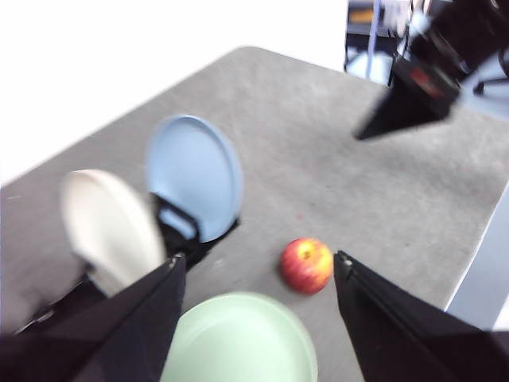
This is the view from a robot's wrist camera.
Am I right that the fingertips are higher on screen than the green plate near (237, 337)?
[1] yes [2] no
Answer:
[1]
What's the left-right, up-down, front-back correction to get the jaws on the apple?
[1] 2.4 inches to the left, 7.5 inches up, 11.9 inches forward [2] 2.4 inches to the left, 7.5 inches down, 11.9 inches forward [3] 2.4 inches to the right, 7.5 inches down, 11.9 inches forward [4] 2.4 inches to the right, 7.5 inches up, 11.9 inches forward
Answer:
[3]
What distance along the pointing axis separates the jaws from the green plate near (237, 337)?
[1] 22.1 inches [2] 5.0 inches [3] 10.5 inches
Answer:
[3]
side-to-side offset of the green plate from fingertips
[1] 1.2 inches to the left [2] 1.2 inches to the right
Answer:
[1]
